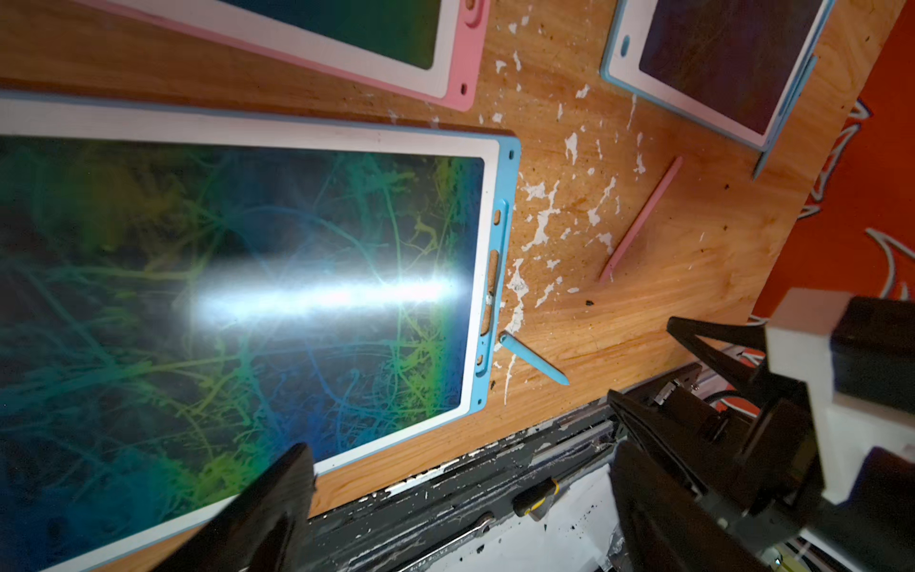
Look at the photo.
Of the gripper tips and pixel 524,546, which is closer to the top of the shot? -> the gripper tips
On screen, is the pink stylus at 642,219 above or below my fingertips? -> above
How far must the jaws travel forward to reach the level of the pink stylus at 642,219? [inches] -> 8.0 inches
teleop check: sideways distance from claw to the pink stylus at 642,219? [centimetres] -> 15.5 centimetres right
